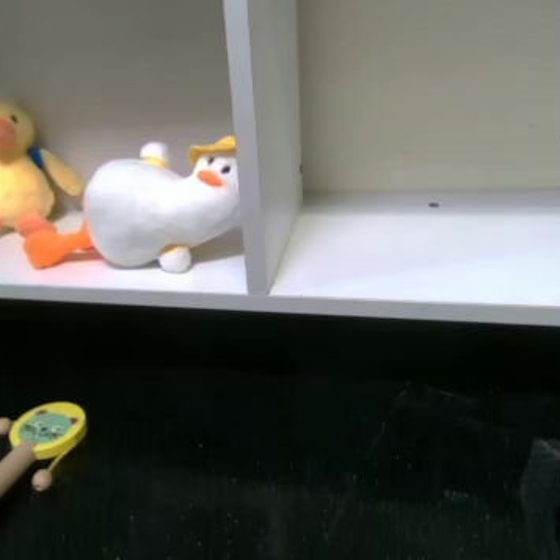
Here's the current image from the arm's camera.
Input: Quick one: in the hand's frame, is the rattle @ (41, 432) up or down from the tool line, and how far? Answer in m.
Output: You'd move 0.173 m down.
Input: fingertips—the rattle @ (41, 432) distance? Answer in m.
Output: I'd put it at 0.276 m.
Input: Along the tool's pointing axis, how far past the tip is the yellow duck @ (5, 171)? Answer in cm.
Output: Still 36.2 cm.
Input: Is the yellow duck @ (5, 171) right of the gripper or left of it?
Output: Looks like left.
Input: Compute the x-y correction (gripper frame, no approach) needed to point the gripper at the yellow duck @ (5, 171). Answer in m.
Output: Go 0.198 m left and 0.053 m down.
